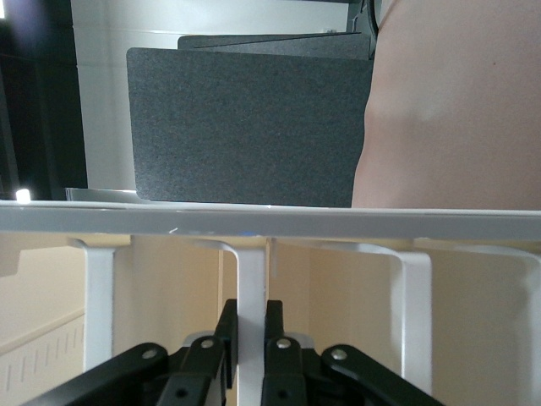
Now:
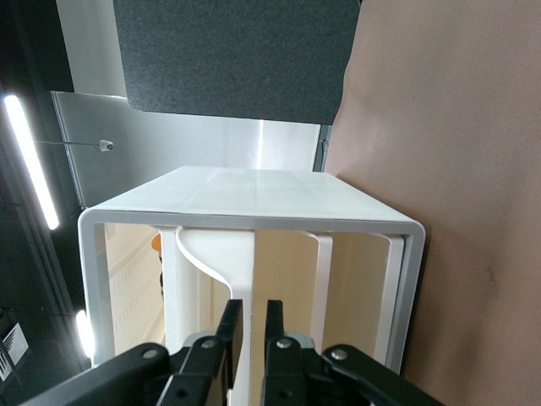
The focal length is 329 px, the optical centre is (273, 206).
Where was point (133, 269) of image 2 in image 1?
[62, 349]
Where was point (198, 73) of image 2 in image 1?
[206, 162]
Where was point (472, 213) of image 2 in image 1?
out of view
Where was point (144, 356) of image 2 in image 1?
on the gripper
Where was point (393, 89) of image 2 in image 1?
[450, 77]
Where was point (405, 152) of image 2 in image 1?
[496, 140]
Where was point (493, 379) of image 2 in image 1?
out of view
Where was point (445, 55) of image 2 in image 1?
out of view
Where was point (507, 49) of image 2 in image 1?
out of view
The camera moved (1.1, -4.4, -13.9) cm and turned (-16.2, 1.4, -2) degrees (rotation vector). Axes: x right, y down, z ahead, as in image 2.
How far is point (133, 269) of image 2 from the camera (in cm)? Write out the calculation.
Match in image 1: (62, 349)
Lens distortion: small
Corrected for the turn = (62, 349) rotated by (16.2, -1.4, 2) degrees = (64, 243)
Disparity in x = 64 - 133 = -69 px
Pixels from centre = 64 - 273 = -209 px
Depth = (focal length * move right - pixels from centre * move ahead) / disparity = (329 * 1.1 - (-209) * (-13.9)) / (-69) = (361.9 - 2905.1) / (-69) = -2543.2 / (-69) = 36.9 cm
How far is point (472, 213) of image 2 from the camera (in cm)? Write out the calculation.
Match in image 1: out of view, so can't triangulate
Depth ~ 23.2 cm
